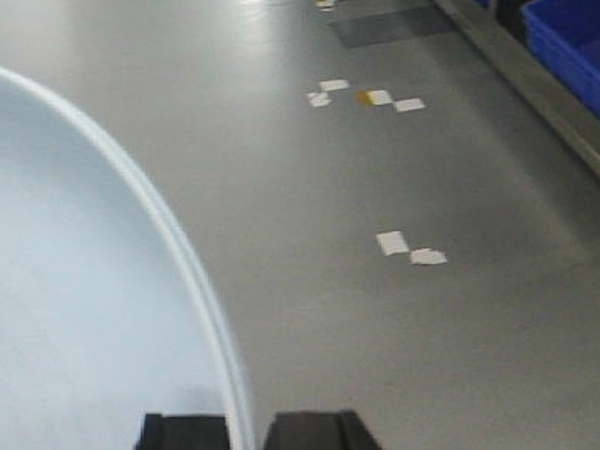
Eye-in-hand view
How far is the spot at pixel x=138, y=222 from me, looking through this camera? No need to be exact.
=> 0.15m
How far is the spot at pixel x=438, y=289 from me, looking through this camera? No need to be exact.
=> 1.52m
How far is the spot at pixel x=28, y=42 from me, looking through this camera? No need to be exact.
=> 2.27m
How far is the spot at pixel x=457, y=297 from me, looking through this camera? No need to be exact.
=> 1.51m
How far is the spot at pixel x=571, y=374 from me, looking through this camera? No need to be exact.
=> 1.36m
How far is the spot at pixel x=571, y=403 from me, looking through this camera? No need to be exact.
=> 1.32m
